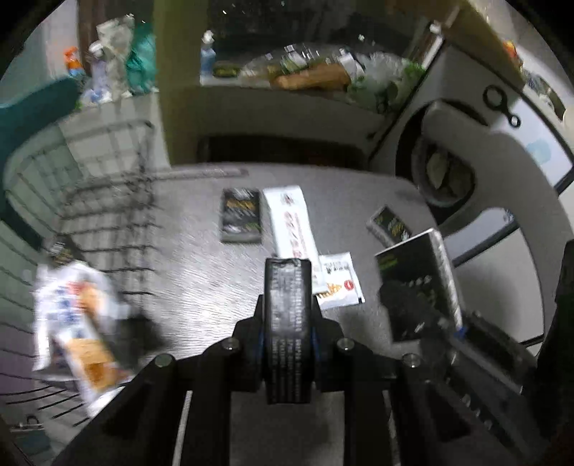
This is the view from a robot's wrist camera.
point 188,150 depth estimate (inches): 20
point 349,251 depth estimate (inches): 11
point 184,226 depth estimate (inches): 10
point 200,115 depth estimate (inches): 25
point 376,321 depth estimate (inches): 9
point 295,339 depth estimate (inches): 3
